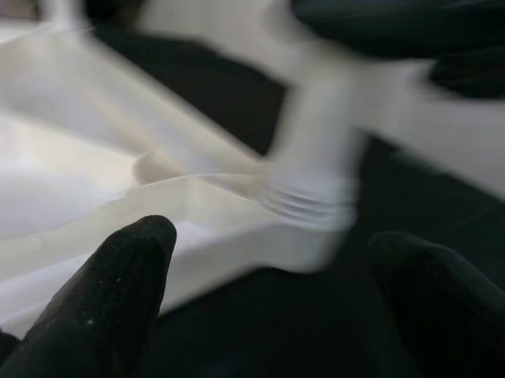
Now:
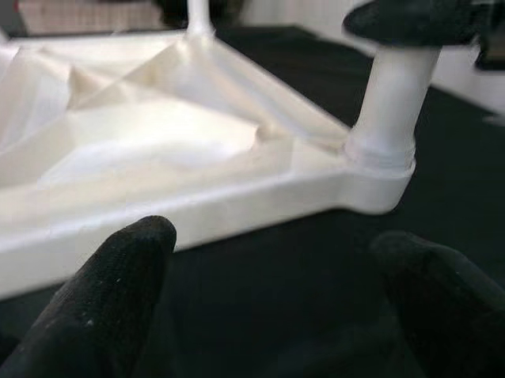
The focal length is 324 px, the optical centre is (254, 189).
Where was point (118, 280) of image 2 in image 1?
on the gripper
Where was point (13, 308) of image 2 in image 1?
out of view
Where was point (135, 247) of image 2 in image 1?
on the gripper
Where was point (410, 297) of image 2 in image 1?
on the gripper
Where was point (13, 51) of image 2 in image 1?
out of view
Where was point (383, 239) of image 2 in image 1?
on the gripper
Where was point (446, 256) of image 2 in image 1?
on the gripper
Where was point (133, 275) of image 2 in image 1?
on the gripper
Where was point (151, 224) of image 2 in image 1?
on the gripper
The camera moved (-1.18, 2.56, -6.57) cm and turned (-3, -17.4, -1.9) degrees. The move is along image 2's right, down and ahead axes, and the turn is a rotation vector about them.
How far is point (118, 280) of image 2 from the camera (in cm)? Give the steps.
In image 1: it moves with the camera, so can't triangulate
Depth: about 6.7 cm
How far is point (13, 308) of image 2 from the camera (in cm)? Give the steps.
In image 1: out of view, so can't triangulate
Depth: about 18.3 cm
